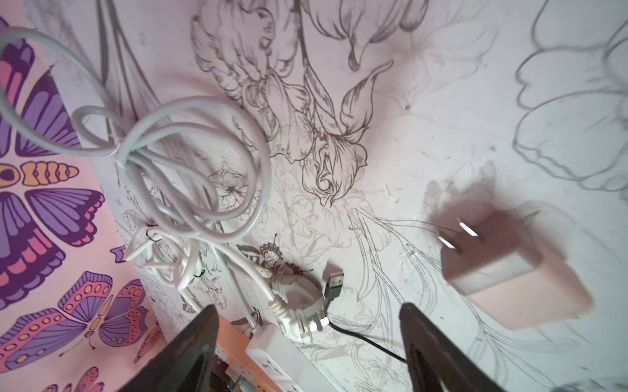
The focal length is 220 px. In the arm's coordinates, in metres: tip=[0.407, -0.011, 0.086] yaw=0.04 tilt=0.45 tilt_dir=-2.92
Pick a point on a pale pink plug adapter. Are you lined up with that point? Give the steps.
Pale pink plug adapter: pixel (504, 268)
Where the gripper would land: (357, 214)
Offset right in the image ≈ 0.076 m
Offset up in the image ≈ 0.009 m, after correcting for the viewing angle (in raw pixels, the point is below the landing spot)
Image right, in the arm's axes = (cos(yaw), sin(yaw)) = (cos(0.04), sin(0.04)) = (0.999, 0.040)
Image up, in the arm's axes = (-sin(yaw), cos(yaw)) = (-0.040, 0.999)
Move = offset right · image right + offset up · image up = 0.076 · (0.999, 0.040) + 0.009 · (-0.040, 0.999) = (0.076, 0.012) m
New position = tip + move = (0.407, -0.011) + (0.076, 0.012) = (0.483, 0.001) m
Distance to move = √(0.076² + 0.012²) = 0.077 m
Lined up (within 0.02 m)? 0.077 ≥ 0.02, so no
